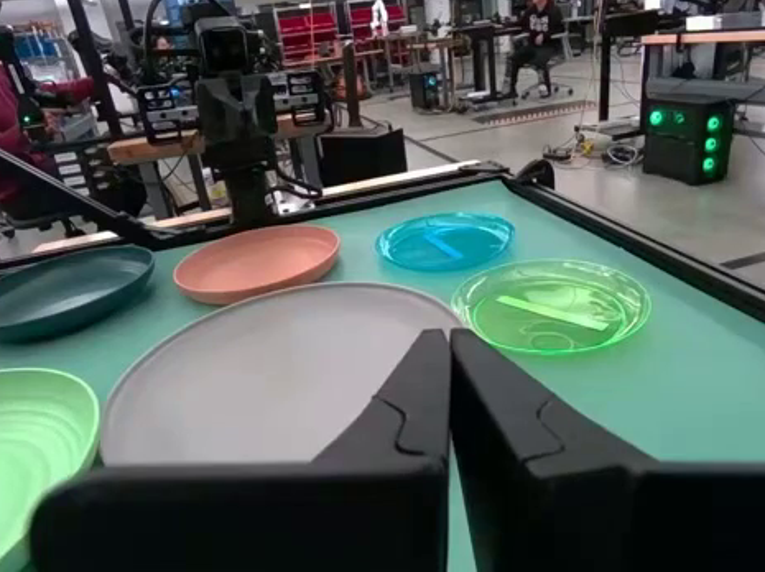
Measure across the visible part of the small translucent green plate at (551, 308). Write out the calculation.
Physical size: about 15.6 cm
Opposite edges: (453, 307), (650, 307)
Size in the image = 650 - 453 = 197 px
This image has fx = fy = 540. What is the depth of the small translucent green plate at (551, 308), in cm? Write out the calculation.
Distance = focal length * physical size / size in the image = 540 * 15.6 / 197 = 42.8 cm
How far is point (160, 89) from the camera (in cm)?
52.3
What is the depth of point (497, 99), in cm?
509.0
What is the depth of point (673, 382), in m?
0.344
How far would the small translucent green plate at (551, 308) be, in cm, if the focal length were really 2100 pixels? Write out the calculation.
Distance = focal length * physical size / size in the image = 2100 * 15.6 / 197 = 166.3 cm
